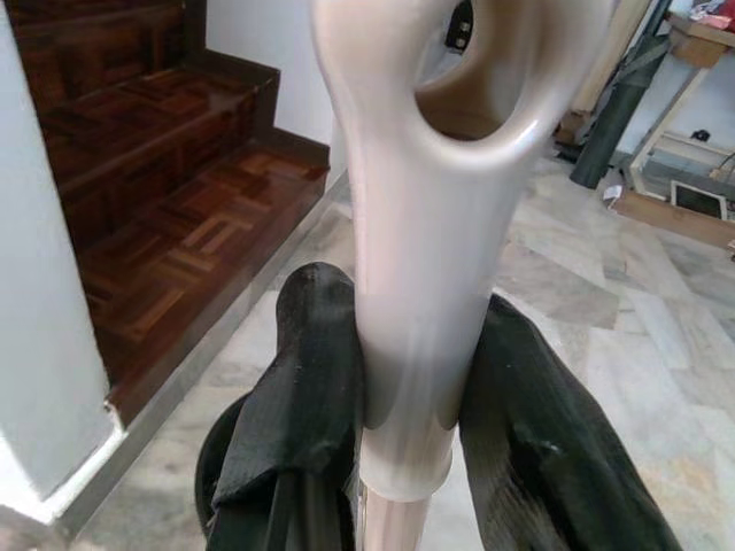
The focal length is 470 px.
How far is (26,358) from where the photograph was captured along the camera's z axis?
536 millimetres

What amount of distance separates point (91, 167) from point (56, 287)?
406 millimetres

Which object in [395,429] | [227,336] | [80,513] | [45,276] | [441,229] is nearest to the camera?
[441,229]

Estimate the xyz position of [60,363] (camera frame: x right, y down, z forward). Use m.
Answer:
(-0.395, 0.111, 0.589)

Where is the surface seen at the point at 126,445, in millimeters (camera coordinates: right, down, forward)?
(-413, 288, 784)

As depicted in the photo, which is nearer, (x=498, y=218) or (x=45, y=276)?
(x=498, y=218)

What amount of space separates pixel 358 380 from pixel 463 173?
3.3 centimetres

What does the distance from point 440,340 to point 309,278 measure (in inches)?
1.45

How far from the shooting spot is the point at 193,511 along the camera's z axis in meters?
0.786

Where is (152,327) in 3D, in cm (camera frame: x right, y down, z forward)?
(-38.9, 9.2, 82.5)

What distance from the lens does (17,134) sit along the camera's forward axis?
439 mm

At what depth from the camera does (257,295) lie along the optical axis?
1.149 meters

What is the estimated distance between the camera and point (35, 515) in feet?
2.192

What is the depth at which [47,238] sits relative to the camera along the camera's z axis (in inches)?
19.97

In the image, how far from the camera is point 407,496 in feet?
0.346

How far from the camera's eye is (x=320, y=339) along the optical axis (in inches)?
2.80

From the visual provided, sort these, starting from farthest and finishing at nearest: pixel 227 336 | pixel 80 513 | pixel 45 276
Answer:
pixel 227 336
pixel 80 513
pixel 45 276

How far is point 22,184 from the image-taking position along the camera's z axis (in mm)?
459

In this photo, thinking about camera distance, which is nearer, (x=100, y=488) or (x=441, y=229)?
(x=441, y=229)

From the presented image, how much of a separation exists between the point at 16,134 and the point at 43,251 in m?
0.130

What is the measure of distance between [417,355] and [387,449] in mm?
29

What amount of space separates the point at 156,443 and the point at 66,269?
1.448 ft
